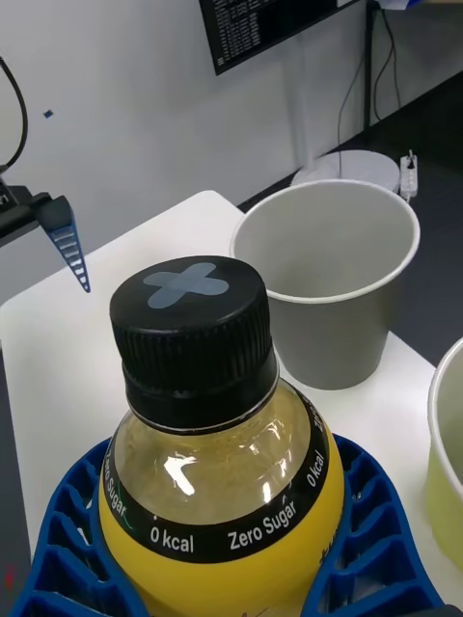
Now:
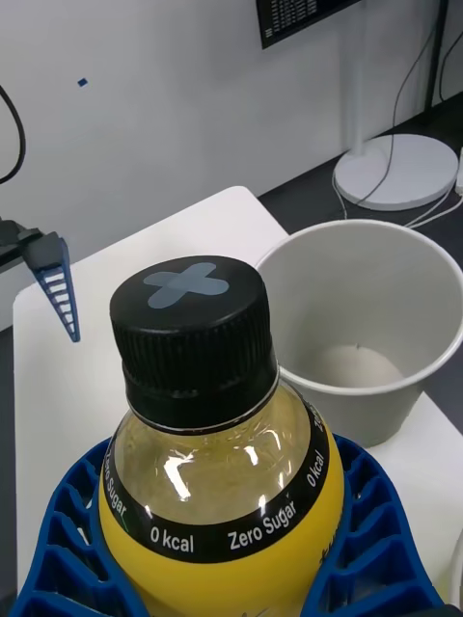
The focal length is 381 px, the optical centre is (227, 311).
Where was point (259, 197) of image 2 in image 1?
hidden
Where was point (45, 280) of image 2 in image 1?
[59, 240]
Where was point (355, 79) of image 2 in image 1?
[300, 103]
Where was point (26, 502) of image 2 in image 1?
[33, 490]
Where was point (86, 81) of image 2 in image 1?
[51, 113]
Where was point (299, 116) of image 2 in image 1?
[253, 138]
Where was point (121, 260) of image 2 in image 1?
[103, 265]
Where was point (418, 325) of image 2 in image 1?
[384, 270]
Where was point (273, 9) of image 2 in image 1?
[222, 41]
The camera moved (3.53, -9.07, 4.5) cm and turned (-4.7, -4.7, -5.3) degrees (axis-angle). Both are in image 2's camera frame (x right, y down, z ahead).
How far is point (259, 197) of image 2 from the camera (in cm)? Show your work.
In image 1: hidden, so can't triangulate
Estimated depth: about 204.9 cm
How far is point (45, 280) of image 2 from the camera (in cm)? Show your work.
In image 1: (59, 240)
Lens distortion: small
With the camera's turn undone = (59, 240) rotated by (4.7, 4.7, 5.3) degrees = (101, 196)
Disparity in y = 196 - 280 = -84 px
Pixels from centre = 196 - 311 = -115 px
Depth = (focal length * move down - pixels from centre * move ahead) / disparity = (381 * (-9.07) - (-115) * 4.5) / (-84) = (-3455.67 - (-517.5)) / (-84) = -2938.17 / (-84) = 35.0 cm
